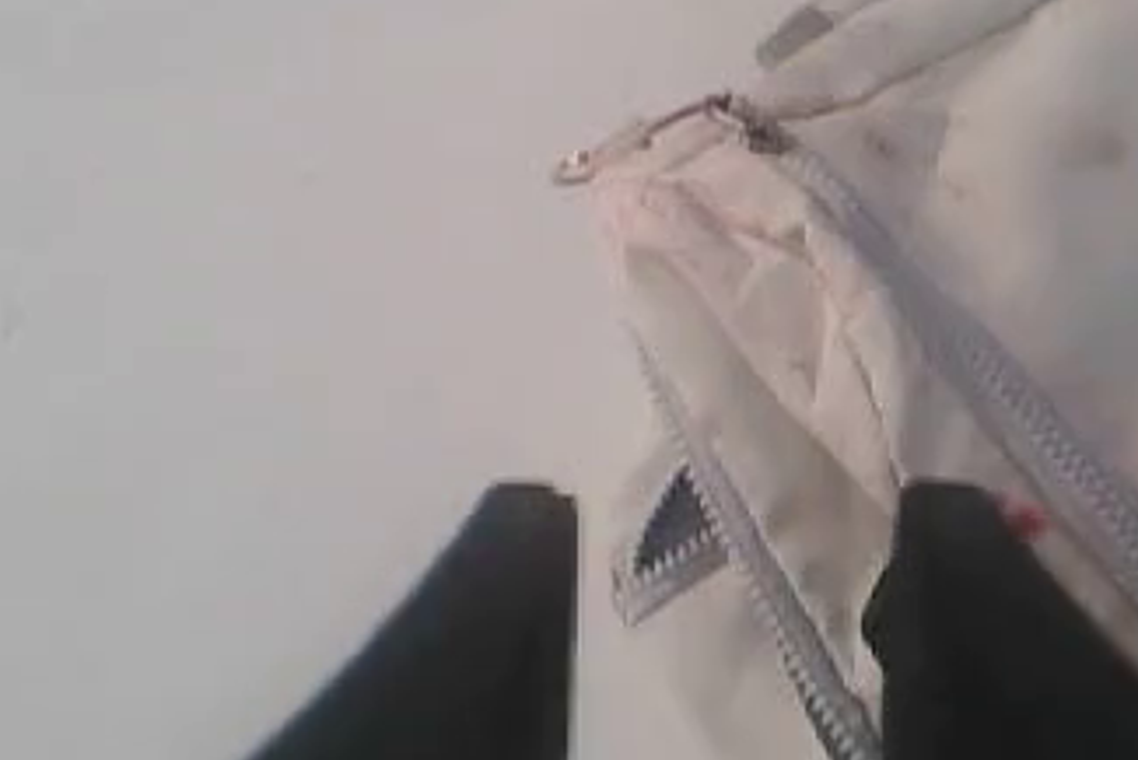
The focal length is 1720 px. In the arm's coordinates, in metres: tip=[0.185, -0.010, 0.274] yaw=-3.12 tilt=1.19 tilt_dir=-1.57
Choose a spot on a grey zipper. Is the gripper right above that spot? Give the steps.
Grey zipper: at (1069, 474)
Spot straight below the gripper: below the picture
Gap right in the picture ~ 0.084 m
Gap up in the picture ~ 0.161 m
Picture right, in the arm's axes = (cos(yaw), sin(yaw)) = (cos(-3.12), sin(-3.12)) = (-1.000, -0.022)
Picture up, in the arm's axes = (-sin(yaw), cos(yaw)) = (0.022, -1.000)
Move = gap right * picture right + gap up * picture up = 0.084 * (-1.000, -0.022) + 0.161 * (0.022, -1.000) = (-0.080, -0.163) m
Goal = tip + move = (0.185, -0.010) + (-0.080, -0.163) = (0.105, -0.173) m
Length of the move = sqrt((-0.080)**2 + (-0.163)**2) = 0.182 m
Lined up (within 0.02 m)? 0.182 >= 0.02, so no
